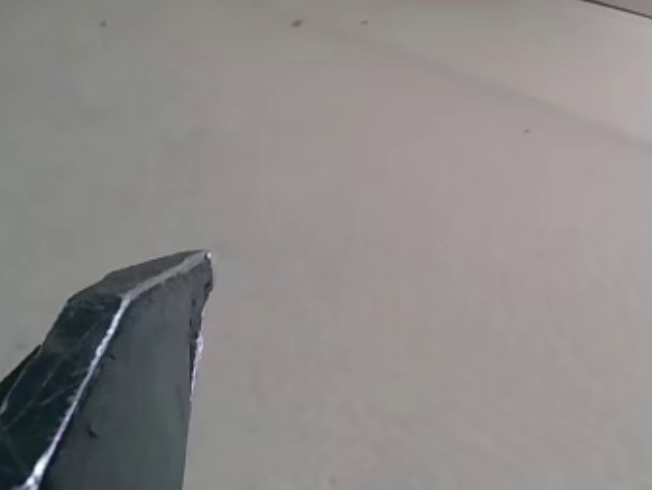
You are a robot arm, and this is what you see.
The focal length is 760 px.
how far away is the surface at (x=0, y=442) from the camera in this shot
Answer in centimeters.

6.5 cm.

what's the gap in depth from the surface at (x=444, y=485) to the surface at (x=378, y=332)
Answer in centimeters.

2.7 cm.

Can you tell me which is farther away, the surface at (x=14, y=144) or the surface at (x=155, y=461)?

The surface at (x=14, y=144).

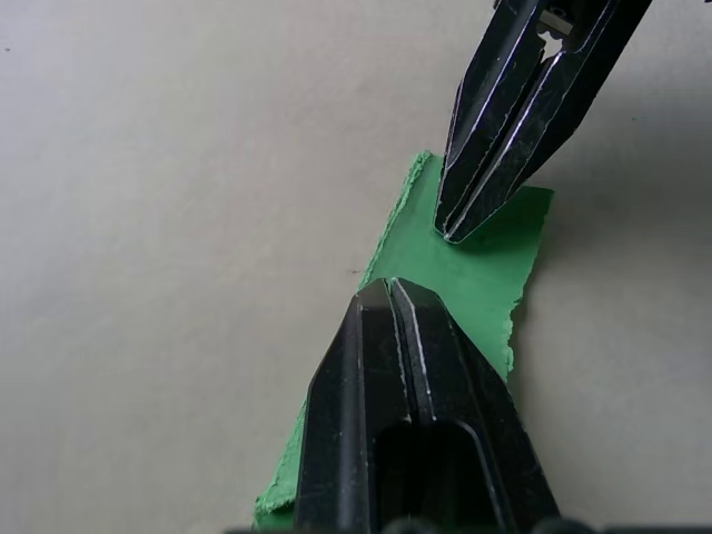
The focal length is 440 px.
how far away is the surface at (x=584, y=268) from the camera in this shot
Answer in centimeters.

12.5 cm.

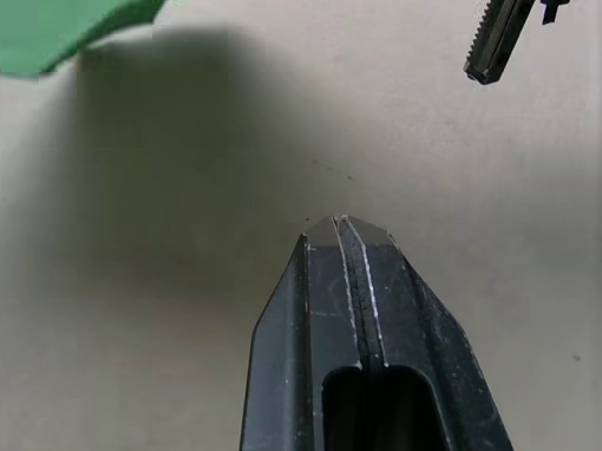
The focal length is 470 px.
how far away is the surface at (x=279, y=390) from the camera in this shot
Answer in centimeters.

5.9 cm.

